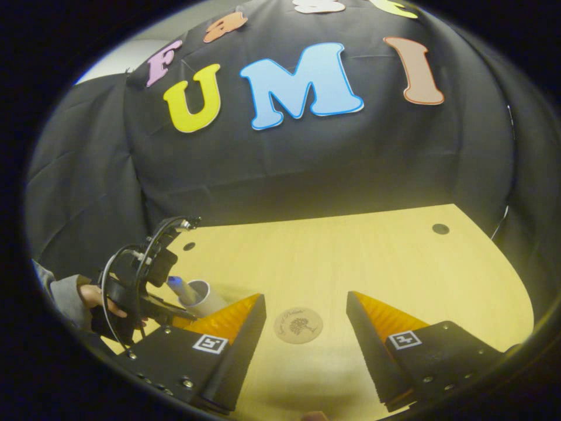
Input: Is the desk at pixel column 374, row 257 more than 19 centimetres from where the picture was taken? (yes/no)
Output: Yes
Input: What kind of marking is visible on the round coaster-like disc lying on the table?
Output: A dark tree-like design
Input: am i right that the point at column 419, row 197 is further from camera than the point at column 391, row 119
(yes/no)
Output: Yes
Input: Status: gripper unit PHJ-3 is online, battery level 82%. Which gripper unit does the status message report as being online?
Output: PHJ-3
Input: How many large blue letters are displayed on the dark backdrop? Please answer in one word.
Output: One
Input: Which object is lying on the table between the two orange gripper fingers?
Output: A round brown disc
